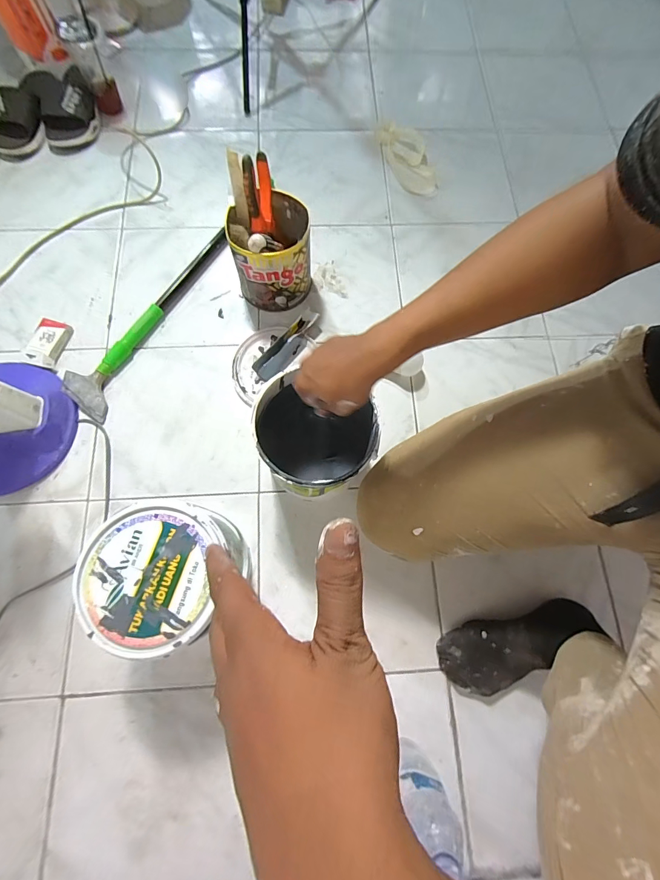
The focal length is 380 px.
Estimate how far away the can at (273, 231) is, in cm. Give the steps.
Endpoints: (262, 152), (265, 311)
Actual size ≈ 30.4 cm
Size in the image = √((265 − 262)² + (311 − 152)²) = 159 px
Depth = focal length × actual size ÷ size in the image = 380 × 30.4 ÷ 159 = 72.7 cm
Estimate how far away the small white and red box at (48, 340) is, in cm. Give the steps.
Endpoints: (59, 321), (36, 364)
Actual size ≈ 9.7 cm
Size in the image = √((59 − 36)² + (364 − 321)²) = 49 px
Depth = focal length × actual size ÷ size in the image = 380 × 9.7 ÷ 49 = 75.2 cm
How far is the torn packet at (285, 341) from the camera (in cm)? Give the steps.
Endpoints: (318, 314), (257, 377)
Actual size ≈ 17.5 cm
Size in the image = √((318 − 257)² + (377 − 314)²) = 88 px
Depth = focal length × actual size ÷ size in the image = 380 × 17.5 ÷ 88 = 75.6 cm
